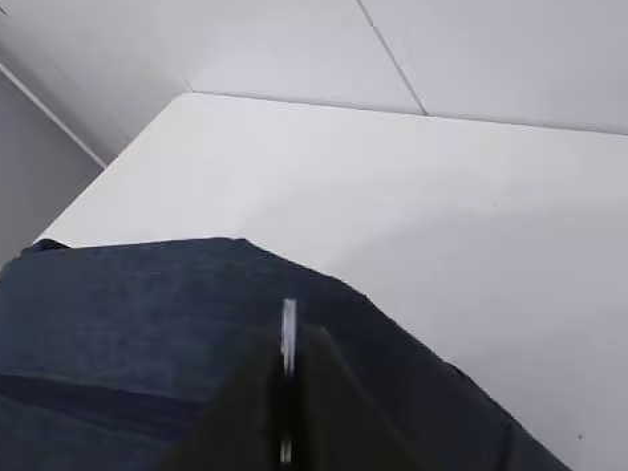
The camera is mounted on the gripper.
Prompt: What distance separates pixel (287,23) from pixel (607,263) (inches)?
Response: 13.7

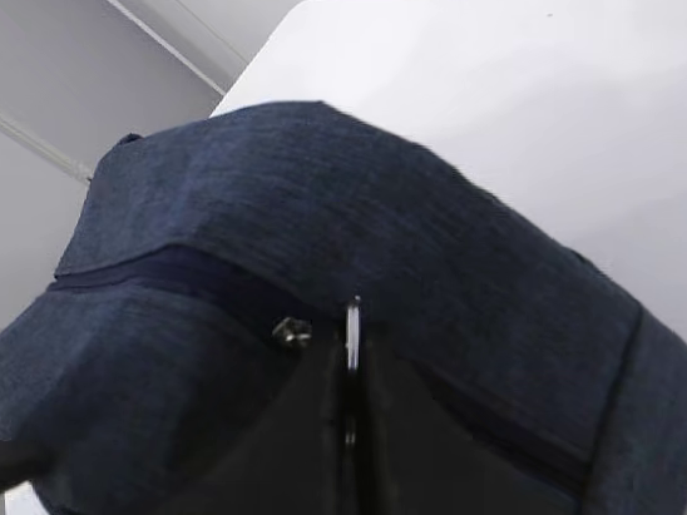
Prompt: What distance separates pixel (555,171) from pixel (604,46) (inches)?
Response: 3.7

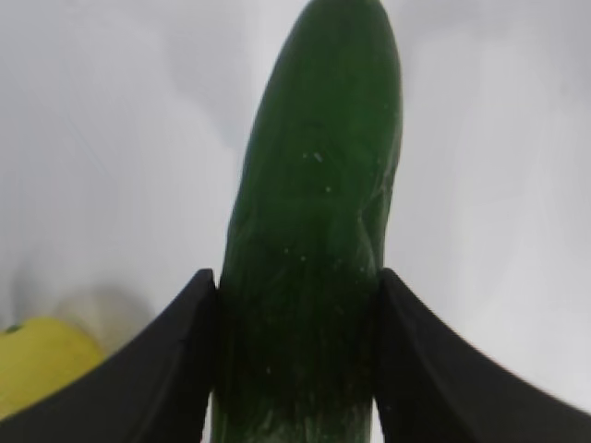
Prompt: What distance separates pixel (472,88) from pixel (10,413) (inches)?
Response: 8.2

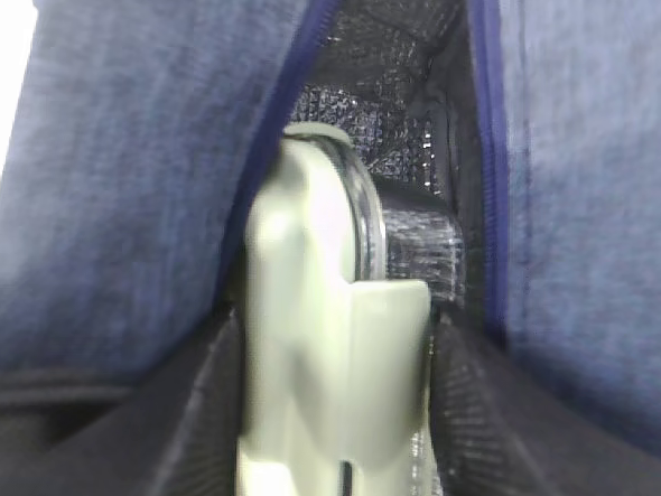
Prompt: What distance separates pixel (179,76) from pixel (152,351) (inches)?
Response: 2.0

